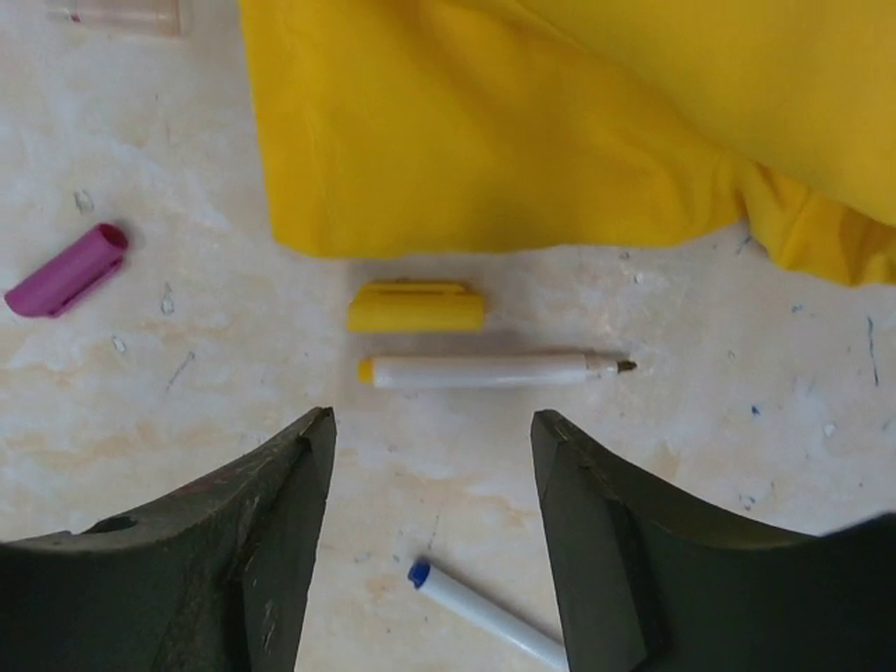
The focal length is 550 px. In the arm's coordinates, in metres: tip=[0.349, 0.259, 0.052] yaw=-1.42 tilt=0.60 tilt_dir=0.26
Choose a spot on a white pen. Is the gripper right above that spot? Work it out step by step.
White pen: pixel (574, 367)
Where the gripper would land: (441, 381)
Error right in the picture ≈ 0.041 m
Error up in the picture ≈ 0.005 m
Picture right, in the arm's axes = (cos(yaw), sin(yaw)) = (cos(-1.42), sin(-1.42)) = (0.150, -0.989)
Picture up, in the arm's axes = (-sin(yaw), cos(yaw)) = (0.989, 0.150)
Move = error right · picture right + error up · picture up = 0.041 · (0.150, -0.989) + 0.005 · (0.989, 0.150) = (0.011, -0.040) m
Target = tip + move = (0.349, 0.259) + (0.011, -0.040) = (0.360, 0.219) m
Distance to move = √(0.011² + (-0.040)²) = 0.041 m
Lined up (within 0.02 m)? 0.041 ≥ 0.02, so no
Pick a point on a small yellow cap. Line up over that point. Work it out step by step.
Small yellow cap: pixel (366, 367)
Where the gripper would land: (441, 381)
Error right in the picture ≈ -0.025 m
Error up in the picture ≈ 0.003 m
Picture right, in the arm's axes = (cos(yaw), sin(yaw)) = (cos(-1.42), sin(-1.42)) = (0.150, -0.989)
Picture up, in the arm's axes = (-sin(yaw), cos(yaw)) = (0.989, 0.150)
Move = error right · picture right + error up · picture up = -0.025 · (0.150, -0.989) + 0.003 · (0.989, 0.150) = (-0.001, 0.025) m
Target = tip + move = (0.349, 0.259) + (-0.001, 0.025) = (0.348, 0.284) m
Distance to move = √((-0.001)² + 0.025²) = 0.025 m
Already lined up (within 0.02 m)? 0.025 ≥ 0.02, so no
